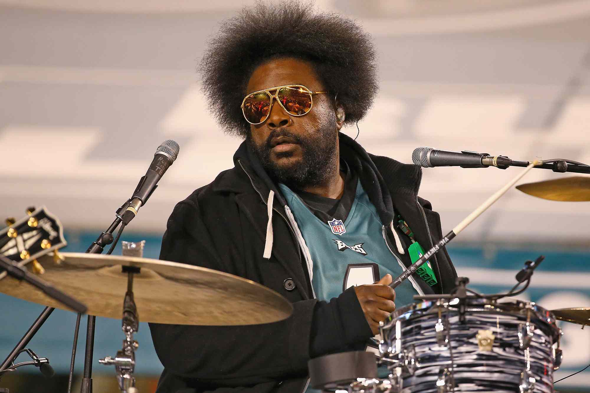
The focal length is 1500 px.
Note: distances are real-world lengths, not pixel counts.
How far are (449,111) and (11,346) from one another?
2631mm

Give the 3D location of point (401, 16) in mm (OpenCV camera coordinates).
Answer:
(581, -987, 8180)

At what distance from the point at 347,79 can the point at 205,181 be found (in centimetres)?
152

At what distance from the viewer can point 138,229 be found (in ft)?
25.0

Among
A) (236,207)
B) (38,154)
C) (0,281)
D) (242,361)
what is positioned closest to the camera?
(0,281)

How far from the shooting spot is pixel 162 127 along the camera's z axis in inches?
308

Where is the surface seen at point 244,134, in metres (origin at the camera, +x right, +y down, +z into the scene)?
(-0.23, -0.28, 6.75)

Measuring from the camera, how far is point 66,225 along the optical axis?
295 inches

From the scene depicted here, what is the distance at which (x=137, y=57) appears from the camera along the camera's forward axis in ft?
26.0

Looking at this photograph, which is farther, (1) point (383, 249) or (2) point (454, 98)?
(2) point (454, 98)

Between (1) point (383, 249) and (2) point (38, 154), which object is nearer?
(1) point (383, 249)

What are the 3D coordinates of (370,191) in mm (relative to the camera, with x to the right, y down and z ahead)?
(307, -19, 6047)

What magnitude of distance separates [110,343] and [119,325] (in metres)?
0.10

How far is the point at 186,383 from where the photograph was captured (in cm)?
475

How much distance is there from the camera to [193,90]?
7.89 meters

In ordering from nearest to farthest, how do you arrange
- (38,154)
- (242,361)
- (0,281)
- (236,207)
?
(0,281) → (242,361) → (236,207) → (38,154)

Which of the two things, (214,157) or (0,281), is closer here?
(0,281)

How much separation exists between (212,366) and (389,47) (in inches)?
153

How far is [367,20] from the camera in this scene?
8109 millimetres

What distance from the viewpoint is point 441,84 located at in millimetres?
8117

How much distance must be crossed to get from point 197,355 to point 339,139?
2155 mm

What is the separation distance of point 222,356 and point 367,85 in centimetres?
254

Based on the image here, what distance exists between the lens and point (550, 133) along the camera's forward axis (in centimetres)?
798
